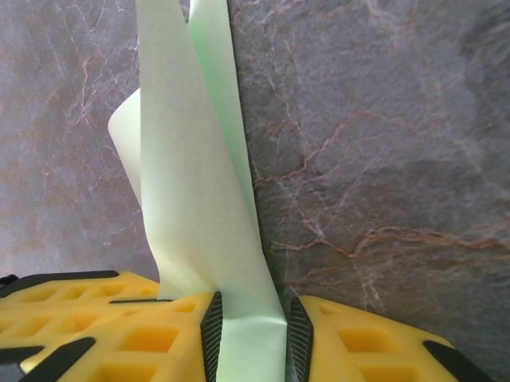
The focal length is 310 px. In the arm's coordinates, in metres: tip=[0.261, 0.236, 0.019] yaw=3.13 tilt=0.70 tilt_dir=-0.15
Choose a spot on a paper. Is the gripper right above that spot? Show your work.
Paper: pixel (199, 199)
Where the gripper would land: (259, 305)
Offset right in the picture ~ -0.012 m
Offset up in the picture ~ 0.035 m
Picture right, in the arm's axes = (cos(yaw), sin(yaw)) = (cos(3.13), sin(3.13)) = (-1.000, 0.012)
Picture up, in the arm's axes = (-sin(yaw), cos(yaw)) = (-0.012, -1.000)
Move = offset right * picture right + offset up * picture up = -0.012 * (-1.000, 0.012) + 0.035 * (-0.012, -1.000) = (0.012, -0.035) m
Target = tip + move = (0.261, 0.236) + (0.012, -0.035) = (0.273, 0.201) m
Distance to move = sqrt(0.012**2 + (-0.035)**2) = 0.037 m
Lined up (within 0.02 m)? 0.037 >= 0.02, so no
